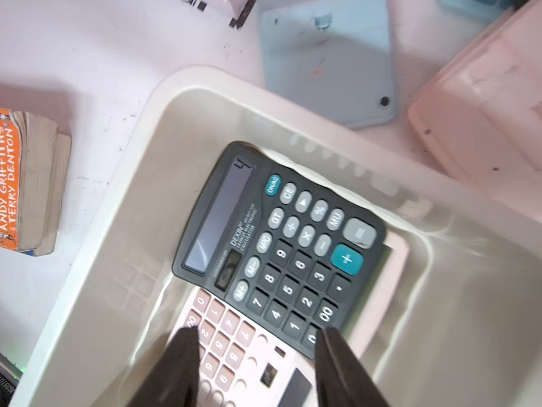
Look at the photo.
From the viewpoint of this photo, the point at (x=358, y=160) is 5.2 inches away.
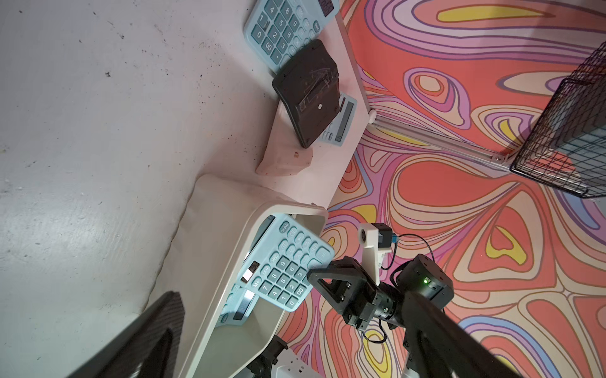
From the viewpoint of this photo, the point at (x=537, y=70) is 14.8 inches away.
